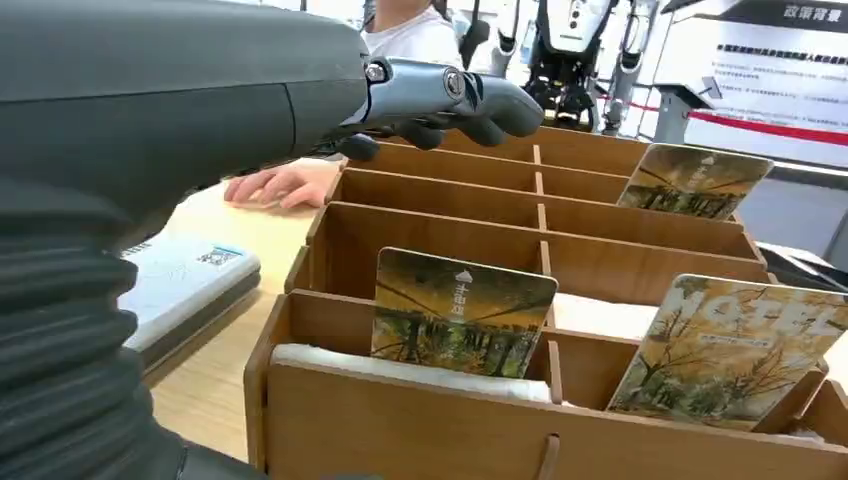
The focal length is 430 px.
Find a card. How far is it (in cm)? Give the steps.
Location: (460, 309)
Opposite edges: (376, 300), (539, 331)
Span in the image = sqrt((539 - 376)^2 + (331 - 300)^2) = 166 px
Real span: about 4.9 cm
Depth = focal length * real span / span in the image = 430 * 4.9 / 166 = 12.7 cm
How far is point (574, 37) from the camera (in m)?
1.643
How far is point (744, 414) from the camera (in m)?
0.141
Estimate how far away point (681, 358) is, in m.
0.131
